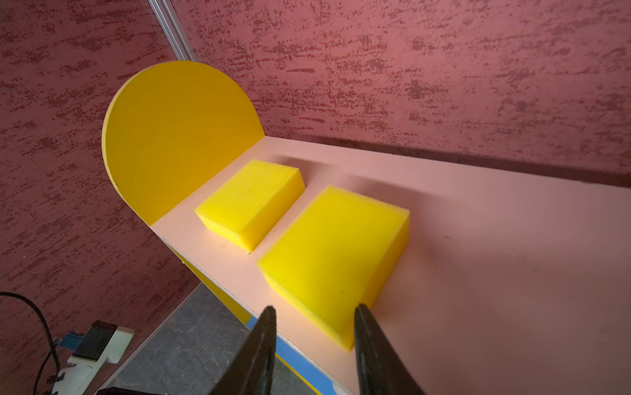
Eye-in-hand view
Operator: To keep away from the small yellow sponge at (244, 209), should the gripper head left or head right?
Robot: Right
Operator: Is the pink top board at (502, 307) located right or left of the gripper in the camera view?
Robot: Right
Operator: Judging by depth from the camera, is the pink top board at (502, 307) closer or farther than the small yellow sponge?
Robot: Closer
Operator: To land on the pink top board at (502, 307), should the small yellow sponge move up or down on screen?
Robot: Down
